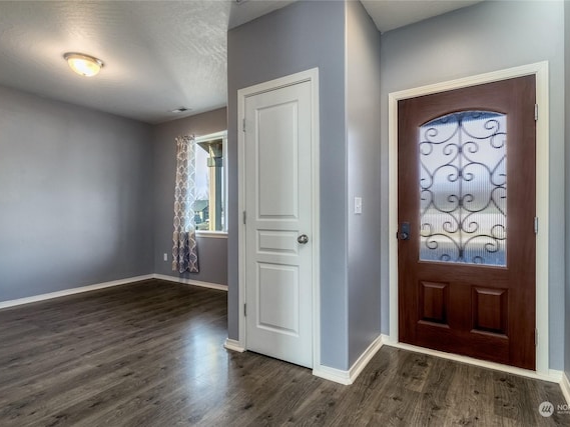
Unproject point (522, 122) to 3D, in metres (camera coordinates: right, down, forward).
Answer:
(1.68, -0.64, 2.13)

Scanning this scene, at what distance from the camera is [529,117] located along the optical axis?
2110 millimetres

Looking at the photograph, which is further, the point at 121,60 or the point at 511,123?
the point at 121,60

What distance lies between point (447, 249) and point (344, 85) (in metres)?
1.49

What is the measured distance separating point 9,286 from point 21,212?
3.10 feet

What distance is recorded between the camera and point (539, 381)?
203 centimetres

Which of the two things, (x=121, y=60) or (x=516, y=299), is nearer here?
(x=516, y=299)

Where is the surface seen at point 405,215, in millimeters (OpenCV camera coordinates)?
(1015, 17, 2569)

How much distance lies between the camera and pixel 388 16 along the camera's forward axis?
2449 mm

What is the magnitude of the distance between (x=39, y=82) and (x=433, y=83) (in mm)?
4443

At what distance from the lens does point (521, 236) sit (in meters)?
2.14

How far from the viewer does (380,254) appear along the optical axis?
8.73ft

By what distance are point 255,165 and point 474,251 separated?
1.82m

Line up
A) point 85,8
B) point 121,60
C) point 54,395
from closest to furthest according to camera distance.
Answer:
point 54,395
point 85,8
point 121,60

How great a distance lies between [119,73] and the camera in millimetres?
3577

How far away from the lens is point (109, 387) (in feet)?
6.86

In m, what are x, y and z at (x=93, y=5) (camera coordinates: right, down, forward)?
(-1.47, -1.60, 2.40)

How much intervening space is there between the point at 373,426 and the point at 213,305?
2.66 meters

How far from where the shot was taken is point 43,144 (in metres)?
4.28

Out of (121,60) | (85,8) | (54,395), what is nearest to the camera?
(54,395)

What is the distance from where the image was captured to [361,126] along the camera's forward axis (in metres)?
2.30

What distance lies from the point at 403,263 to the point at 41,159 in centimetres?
476

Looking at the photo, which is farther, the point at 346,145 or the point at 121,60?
the point at 121,60
